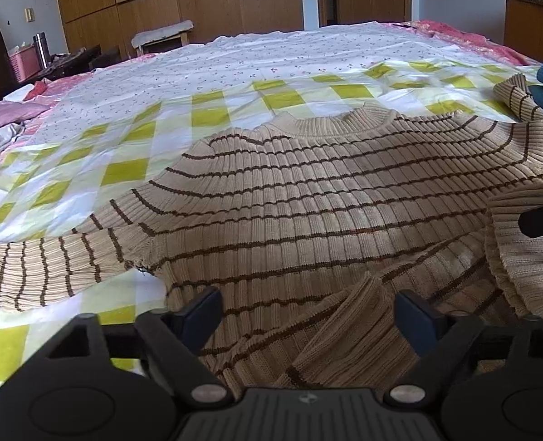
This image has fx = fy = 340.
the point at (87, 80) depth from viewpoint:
102.3 centimeters
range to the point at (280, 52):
83.2 centimeters
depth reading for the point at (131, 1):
178.3 centimeters
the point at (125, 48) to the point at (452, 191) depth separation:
165.9 centimeters
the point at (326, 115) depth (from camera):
44.0 centimeters
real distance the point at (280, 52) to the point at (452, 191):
70.7 centimeters
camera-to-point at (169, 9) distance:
187.7 centimeters
